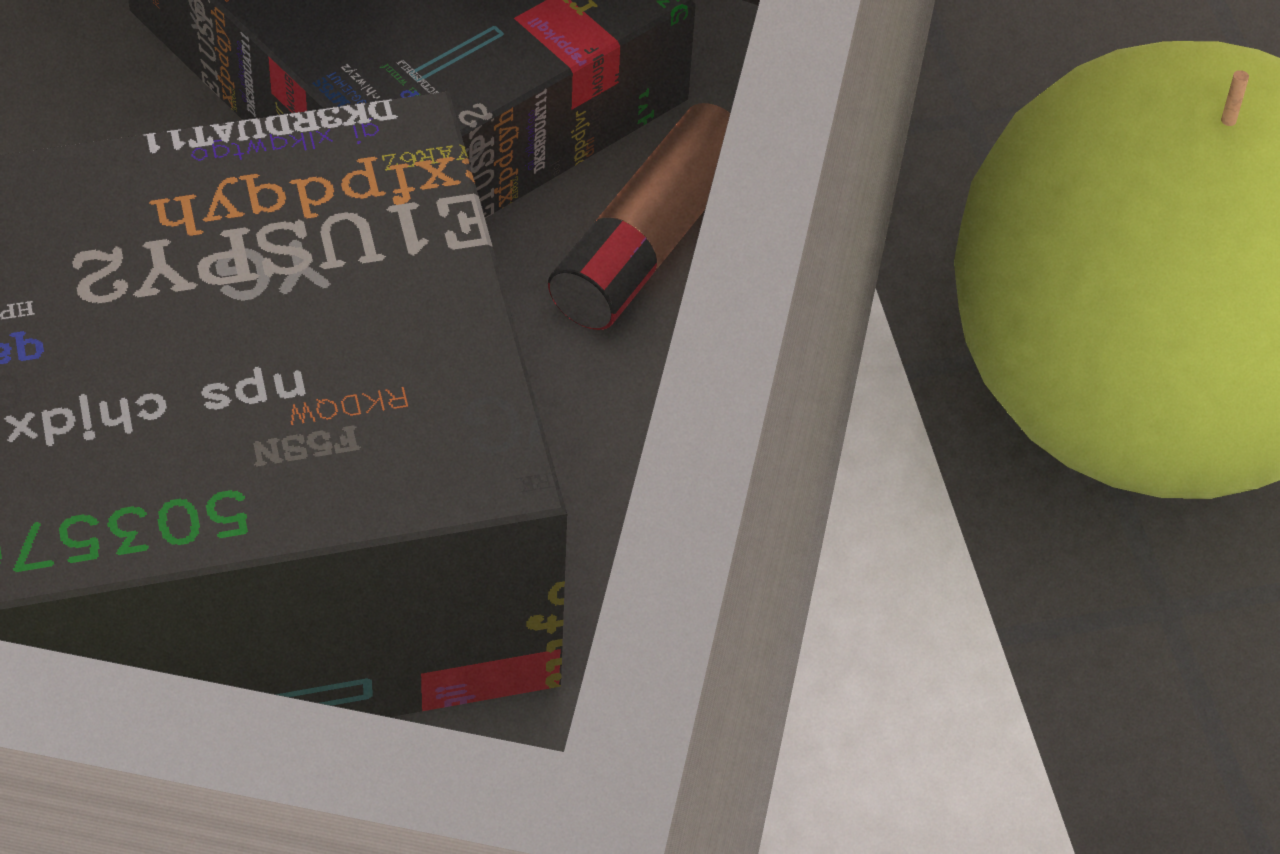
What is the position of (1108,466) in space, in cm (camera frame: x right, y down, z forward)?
(7.9, 0.7, 49.4)

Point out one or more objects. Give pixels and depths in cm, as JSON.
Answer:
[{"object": "battery", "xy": [641, 222], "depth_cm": 53.4}]

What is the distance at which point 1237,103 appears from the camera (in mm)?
474

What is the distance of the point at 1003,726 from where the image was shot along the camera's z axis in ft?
1.607

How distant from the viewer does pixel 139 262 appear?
18.73 inches

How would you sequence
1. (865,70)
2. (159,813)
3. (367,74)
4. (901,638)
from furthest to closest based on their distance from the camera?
(367,74)
(901,638)
(865,70)
(159,813)

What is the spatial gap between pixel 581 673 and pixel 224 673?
0.062m

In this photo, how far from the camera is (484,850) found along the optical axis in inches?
8.69

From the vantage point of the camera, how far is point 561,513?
0.449m

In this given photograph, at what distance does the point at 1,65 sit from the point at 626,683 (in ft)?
1.226

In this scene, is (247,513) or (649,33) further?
(649,33)

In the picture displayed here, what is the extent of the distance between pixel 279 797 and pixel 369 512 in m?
0.226

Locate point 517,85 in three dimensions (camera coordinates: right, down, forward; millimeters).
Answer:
(-22, -62, 535)

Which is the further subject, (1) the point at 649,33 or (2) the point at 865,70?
(1) the point at 649,33

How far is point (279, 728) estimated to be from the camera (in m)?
0.226

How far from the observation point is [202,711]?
8.91 inches

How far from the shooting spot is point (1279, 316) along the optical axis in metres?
0.470

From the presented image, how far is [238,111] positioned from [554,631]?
0.144 m
